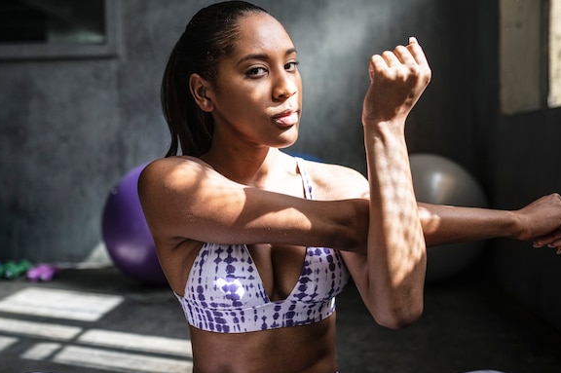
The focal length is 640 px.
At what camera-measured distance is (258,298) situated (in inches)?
45.5

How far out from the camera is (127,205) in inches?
141

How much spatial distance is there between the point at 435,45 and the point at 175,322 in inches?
103

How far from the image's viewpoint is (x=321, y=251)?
1.23m

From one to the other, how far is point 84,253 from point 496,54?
3.07 metres

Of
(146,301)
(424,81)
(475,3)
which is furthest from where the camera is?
(475,3)

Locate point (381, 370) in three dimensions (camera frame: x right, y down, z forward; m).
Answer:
(0.37, 0.68, 2.36)

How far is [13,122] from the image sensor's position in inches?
178

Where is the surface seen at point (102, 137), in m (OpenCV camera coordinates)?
(-1.27, -0.35, 4.54)

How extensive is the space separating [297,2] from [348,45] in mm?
463

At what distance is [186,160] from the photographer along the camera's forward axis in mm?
1224

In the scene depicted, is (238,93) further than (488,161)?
No

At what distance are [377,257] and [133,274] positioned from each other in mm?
2779

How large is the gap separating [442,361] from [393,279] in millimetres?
1489

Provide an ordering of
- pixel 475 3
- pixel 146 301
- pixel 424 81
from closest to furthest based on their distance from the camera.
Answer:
pixel 424 81 < pixel 146 301 < pixel 475 3

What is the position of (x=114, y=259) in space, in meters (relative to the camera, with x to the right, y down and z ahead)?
(-0.95, 0.42, 3.66)

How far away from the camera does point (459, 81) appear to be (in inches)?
173

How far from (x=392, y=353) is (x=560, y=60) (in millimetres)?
1657

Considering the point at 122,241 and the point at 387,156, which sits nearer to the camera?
the point at 387,156

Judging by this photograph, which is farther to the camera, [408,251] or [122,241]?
[122,241]

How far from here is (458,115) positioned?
174 inches

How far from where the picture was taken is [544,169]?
9.39 feet

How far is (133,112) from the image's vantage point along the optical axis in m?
4.54
